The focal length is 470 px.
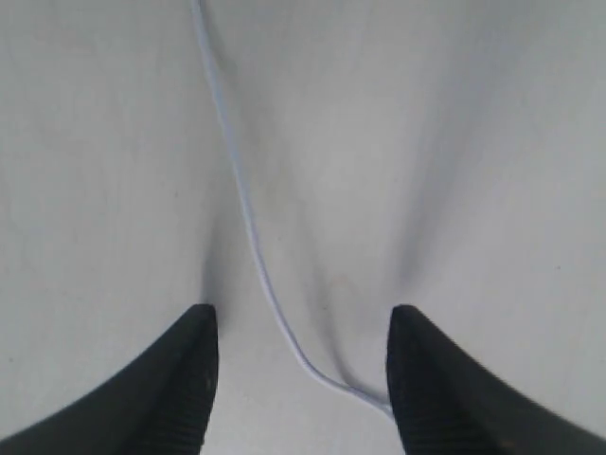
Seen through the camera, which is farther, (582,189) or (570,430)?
(582,189)

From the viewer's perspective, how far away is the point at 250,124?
0.119 meters

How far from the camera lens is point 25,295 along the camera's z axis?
0.401 feet

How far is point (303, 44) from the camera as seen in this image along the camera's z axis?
11.6 centimetres

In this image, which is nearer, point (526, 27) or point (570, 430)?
point (570, 430)

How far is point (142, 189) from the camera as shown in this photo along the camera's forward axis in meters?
0.119

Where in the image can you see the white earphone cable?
[249,223]

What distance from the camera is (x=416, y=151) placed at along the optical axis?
12.5 centimetres

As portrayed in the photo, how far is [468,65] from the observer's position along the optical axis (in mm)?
121

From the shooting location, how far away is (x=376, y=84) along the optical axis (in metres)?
0.120

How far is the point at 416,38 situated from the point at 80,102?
0.275 ft

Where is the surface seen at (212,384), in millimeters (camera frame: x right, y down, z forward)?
(-21, 42, 112)

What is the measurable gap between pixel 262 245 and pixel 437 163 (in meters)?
0.052

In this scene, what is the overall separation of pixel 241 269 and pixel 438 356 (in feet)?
0.189

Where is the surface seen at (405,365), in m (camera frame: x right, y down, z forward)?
(0.023, 0.034, 0.103)

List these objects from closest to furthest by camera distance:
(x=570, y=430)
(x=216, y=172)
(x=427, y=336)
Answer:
(x=570, y=430) < (x=427, y=336) < (x=216, y=172)

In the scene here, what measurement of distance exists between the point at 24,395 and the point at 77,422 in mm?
77

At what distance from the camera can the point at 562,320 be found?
14.2cm
